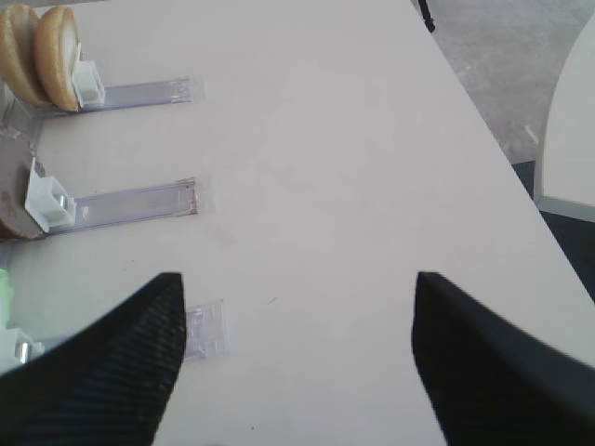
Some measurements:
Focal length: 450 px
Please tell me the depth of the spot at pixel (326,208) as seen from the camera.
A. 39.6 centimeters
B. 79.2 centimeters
A
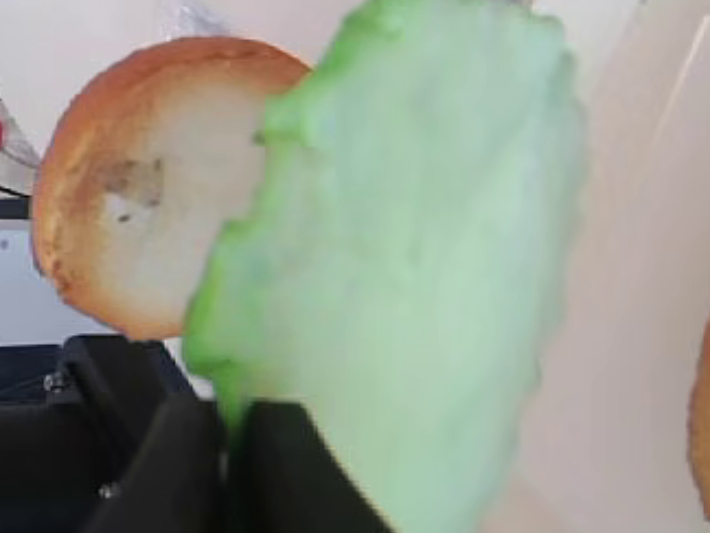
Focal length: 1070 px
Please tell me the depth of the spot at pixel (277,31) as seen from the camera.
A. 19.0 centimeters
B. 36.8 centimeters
B
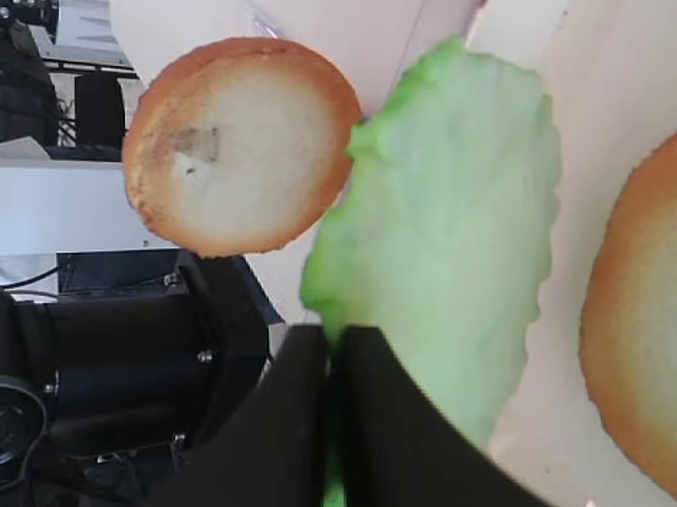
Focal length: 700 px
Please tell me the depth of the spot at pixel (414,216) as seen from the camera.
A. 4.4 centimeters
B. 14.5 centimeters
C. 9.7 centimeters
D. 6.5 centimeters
B
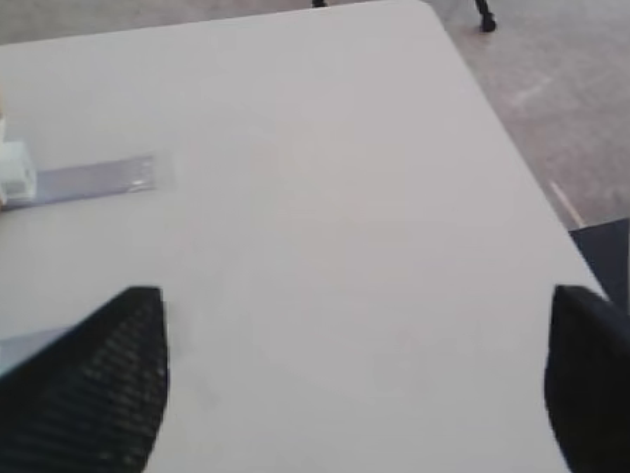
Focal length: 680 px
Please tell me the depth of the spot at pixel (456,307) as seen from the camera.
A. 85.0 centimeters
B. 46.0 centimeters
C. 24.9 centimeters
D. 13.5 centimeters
B
